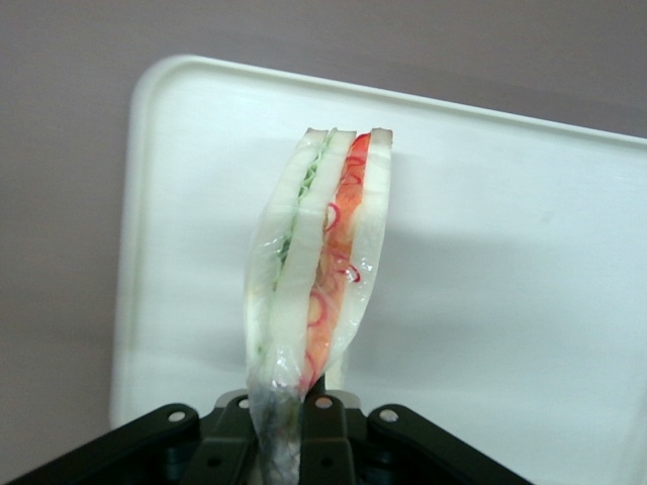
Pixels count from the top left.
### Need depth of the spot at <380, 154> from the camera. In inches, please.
6.1 in

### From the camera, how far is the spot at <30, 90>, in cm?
23.4 cm

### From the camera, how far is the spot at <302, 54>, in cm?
23.2 cm

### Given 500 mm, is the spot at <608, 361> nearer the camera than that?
Yes

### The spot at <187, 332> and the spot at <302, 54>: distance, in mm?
192 mm

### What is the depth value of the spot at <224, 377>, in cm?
27.0 cm

